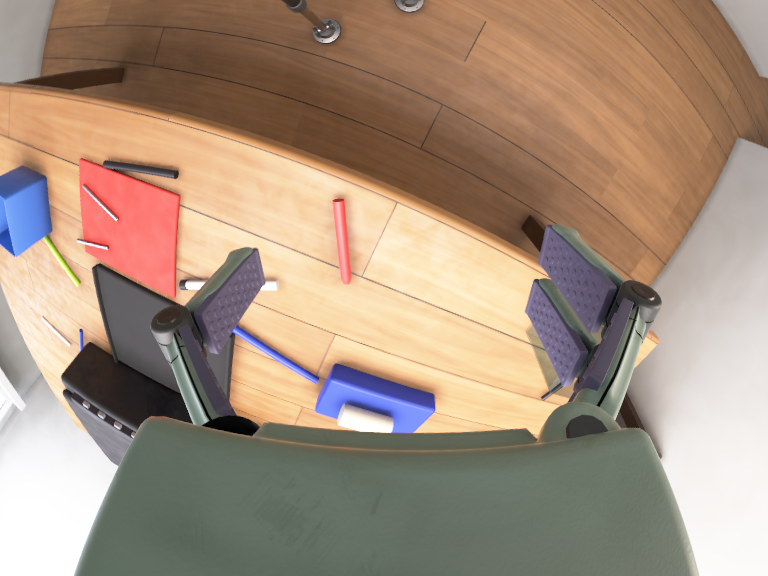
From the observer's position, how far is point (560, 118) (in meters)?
0.915

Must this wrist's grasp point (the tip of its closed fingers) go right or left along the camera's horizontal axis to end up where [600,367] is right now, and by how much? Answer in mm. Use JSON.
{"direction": "right", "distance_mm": 37}

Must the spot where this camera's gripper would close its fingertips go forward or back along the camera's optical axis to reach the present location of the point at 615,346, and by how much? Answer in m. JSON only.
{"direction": "back", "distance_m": 0.075}

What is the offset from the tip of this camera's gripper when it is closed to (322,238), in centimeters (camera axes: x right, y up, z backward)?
(-9.5, 6.2, -31.4)

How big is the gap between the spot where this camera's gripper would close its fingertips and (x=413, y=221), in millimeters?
305

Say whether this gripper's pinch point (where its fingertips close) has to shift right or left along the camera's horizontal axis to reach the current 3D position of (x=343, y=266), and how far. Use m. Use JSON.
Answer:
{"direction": "left", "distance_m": 0.065}

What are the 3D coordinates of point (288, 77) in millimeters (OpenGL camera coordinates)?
(-338, 745, -906)

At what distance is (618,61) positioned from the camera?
73.8cm

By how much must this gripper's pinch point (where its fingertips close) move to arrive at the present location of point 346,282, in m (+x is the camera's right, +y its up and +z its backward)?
(-0.062, -0.001, -0.337)

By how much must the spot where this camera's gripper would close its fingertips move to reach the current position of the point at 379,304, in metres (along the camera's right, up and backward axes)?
(-0.013, -0.035, -0.373)

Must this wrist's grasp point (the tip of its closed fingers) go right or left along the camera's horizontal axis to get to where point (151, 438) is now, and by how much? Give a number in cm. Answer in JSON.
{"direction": "left", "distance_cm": 4.1}

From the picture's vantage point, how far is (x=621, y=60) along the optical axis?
2.401 ft

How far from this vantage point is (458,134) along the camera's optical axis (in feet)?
3.273

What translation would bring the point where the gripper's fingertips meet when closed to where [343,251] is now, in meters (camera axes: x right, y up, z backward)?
(-0.063, 0.042, -0.307)

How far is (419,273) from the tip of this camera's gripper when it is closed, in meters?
0.340

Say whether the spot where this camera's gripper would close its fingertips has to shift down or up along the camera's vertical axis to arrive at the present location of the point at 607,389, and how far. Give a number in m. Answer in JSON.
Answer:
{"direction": "down", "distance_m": 0.029}

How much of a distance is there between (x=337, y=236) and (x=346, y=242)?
16 mm

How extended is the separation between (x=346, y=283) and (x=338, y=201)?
12.7 centimetres

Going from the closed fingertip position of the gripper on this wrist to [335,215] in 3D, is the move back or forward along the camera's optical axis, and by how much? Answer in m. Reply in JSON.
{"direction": "forward", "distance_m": 0.279}
